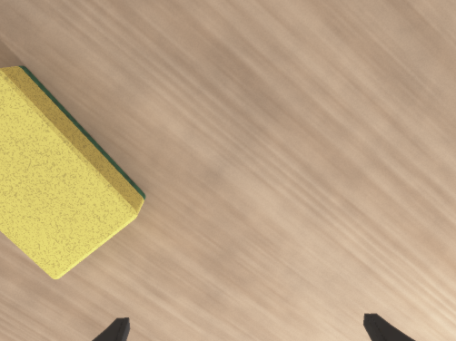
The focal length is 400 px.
* **the sponge at (33, 170) offset above or below gripper aim (wrist camera):** up 4.0 cm
* **lateral and vertical end effector move to the spot at pixel (341, 35):** right 6.3 cm / up 11.6 cm
* **axial distance tip to the sponge at (33, 170):** 8.1 cm
* **the sponge at (33, 170) left or right of hand:** left
* **the spot at pixel (361, 281) depth value:** 29.1 cm
* **the spot at pixel (361, 281) left/right from fingers:** right 9.3 cm
